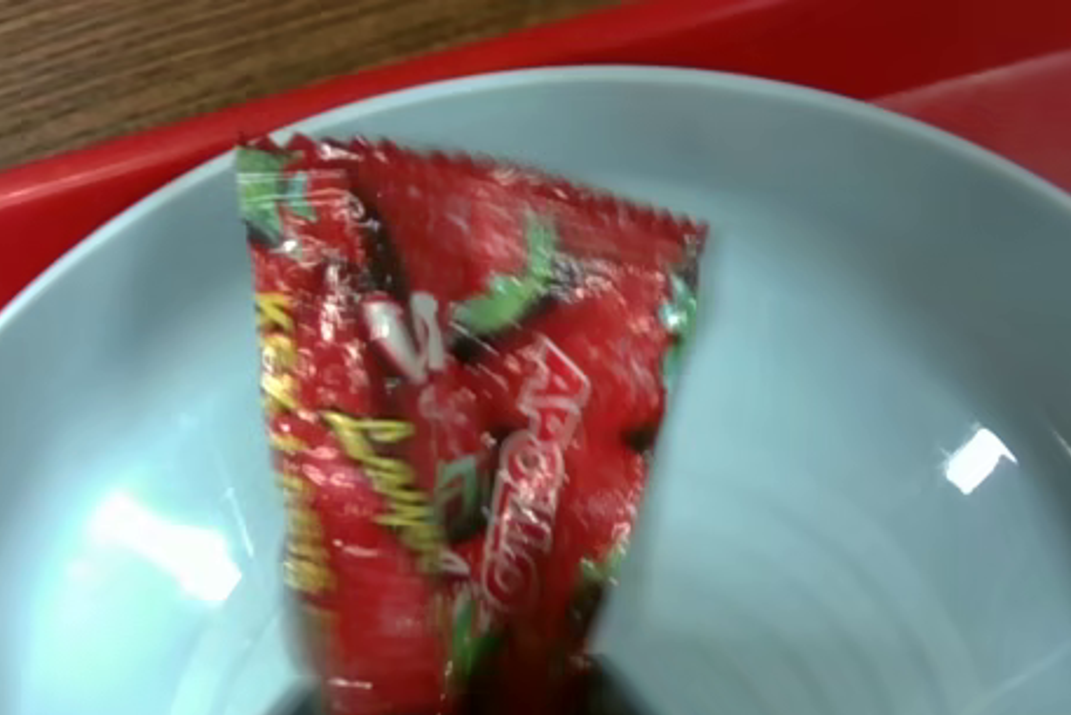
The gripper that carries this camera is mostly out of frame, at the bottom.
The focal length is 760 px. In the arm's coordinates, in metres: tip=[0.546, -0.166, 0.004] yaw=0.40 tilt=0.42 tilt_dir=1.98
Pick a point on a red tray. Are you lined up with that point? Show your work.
Red tray: pixel (1067, 80)
Where the gripper would land: (464, 693)
Gap right in the picture ≈ 0.080 m
Gap up in the picture ≈ 0.080 m
Picture right, in the arm's axes = (cos(yaw), sin(yaw)) = (cos(0.40), sin(0.40)) = (0.921, 0.389)
Picture up, in the arm's axes = (-sin(yaw), cos(yaw)) = (-0.389, 0.921)
Move = gap right * picture right + gap up * picture up = 0.080 * (0.921, 0.389) + 0.080 * (-0.389, 0.921) = (0.043, 0.105) m
New position = tip + move = (0.546, -0.166) + (0.043, 0.105) = (0.589, -0.061) m
Length of the move = sqrt(0.043^2 + 0.105^2) = 0.113 m
Lined up (within 0.02 m)? 0.113 >= 0.02, so no
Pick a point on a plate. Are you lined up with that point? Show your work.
Plate: pixel (910, 631)
Where the gripper would land: (464, 693)
Gap right in the picture ≈ 0.060 m
Gap up in the picture ≈ 0.006 m
Picture right, in the arm's axes = (cos(yaw), sin(yaw)) = (cos(0.40), sin(0.40)) = (0.921, 0.389)
Picture up, in the arm's axes = (-sin(yaw), cos(yaw)) = (-0.389, 0.921)
Move = gap right * picture right + gap up * picture up = 0.060 * (0.921, 0.389) + 0.006 * (-0.389, 0.921) = (0.053, 0.029) m
New position = tip + move = (0.546, -0.166) + (0.053, 0.029) = (0.599, -0.137) m
Length of the move = sqrt(0.053^2 + 0.029^2) = 0.060 m
Lined up (within 0.02 m)? 0.060 >= 0.02, so no
